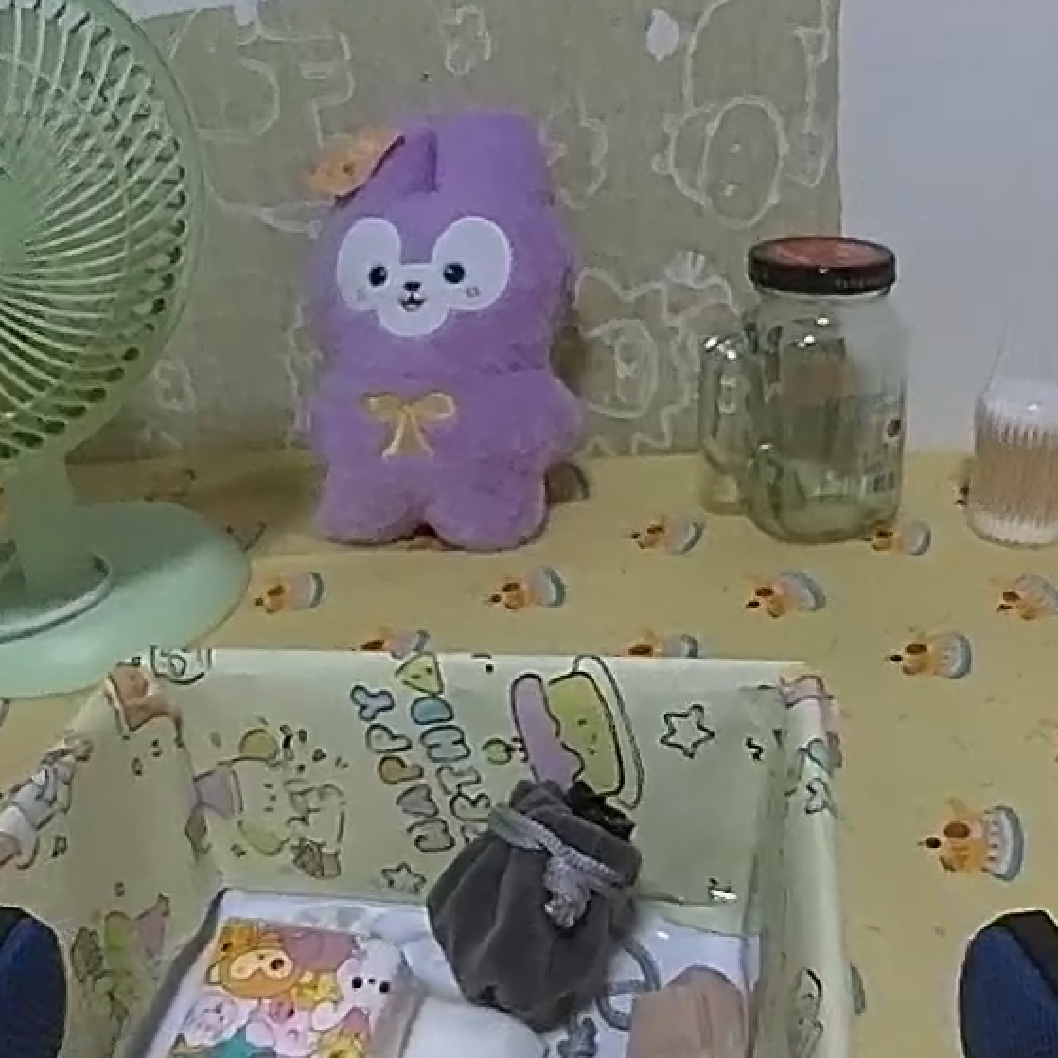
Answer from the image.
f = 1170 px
**Question:** Which is shorter in length in real life, the purple plush rabbit or the grey pouch?
**Answer:** The grey pouch

**Question:** With respect to the purple plush rabbit at 440,279, what is the relative position of the grey pouch at 534,903 along the camera's left/right, up/down and forward/back axes? Roughly is fine.
**Answer:** 4 centimeters to the right / 23 centimeters down / 27 centimeters back

